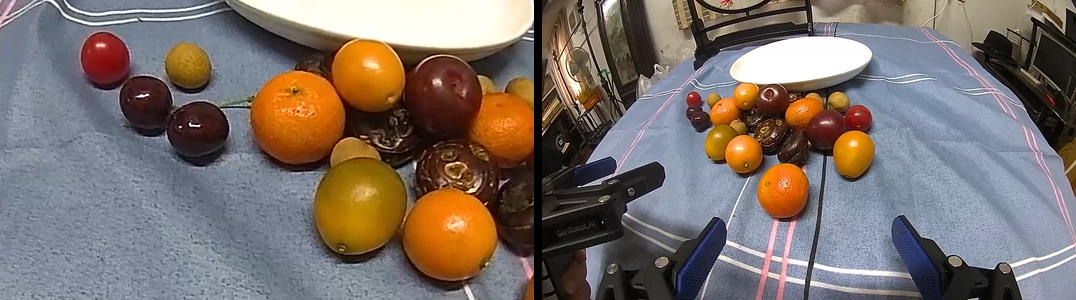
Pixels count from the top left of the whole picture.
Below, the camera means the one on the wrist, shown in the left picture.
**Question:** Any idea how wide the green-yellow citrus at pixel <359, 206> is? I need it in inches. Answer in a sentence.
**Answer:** My estimate is 1.5 inches.

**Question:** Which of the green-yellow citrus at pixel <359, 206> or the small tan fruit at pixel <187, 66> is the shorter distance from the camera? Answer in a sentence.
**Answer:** The green-yellow citrus is in front.

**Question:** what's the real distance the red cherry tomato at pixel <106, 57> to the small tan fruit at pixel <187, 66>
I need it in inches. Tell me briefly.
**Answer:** Just about 1.9 inches.

